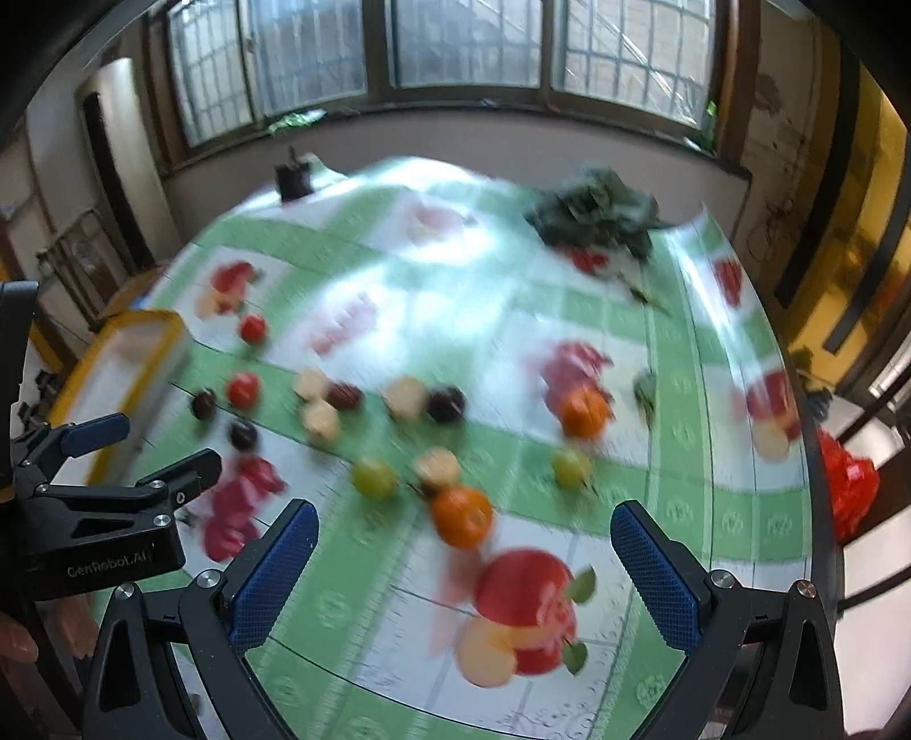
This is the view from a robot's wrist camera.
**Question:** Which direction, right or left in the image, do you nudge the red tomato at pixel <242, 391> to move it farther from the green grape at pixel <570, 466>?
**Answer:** Left.

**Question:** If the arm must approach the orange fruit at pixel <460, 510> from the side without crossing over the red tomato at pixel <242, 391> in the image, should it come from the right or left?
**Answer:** Right.

